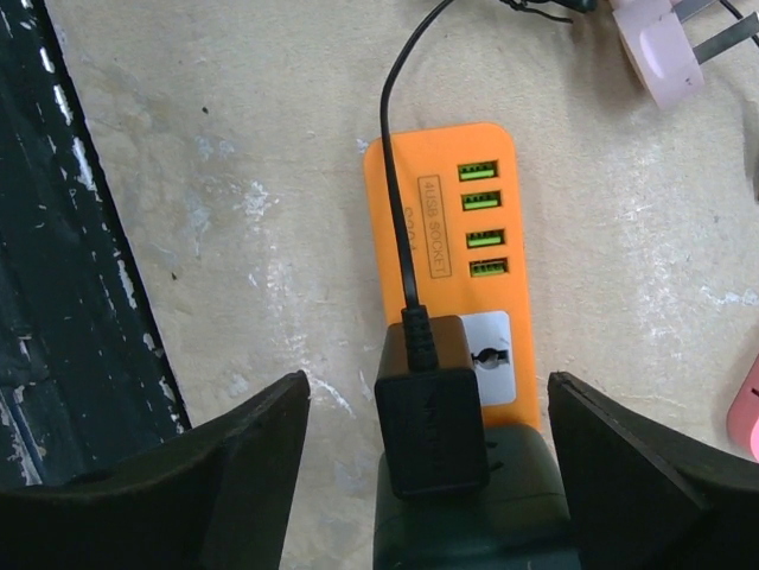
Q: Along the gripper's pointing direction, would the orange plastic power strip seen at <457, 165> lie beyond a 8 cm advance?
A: nope
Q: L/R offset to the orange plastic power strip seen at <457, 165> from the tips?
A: right: 0.9 cm
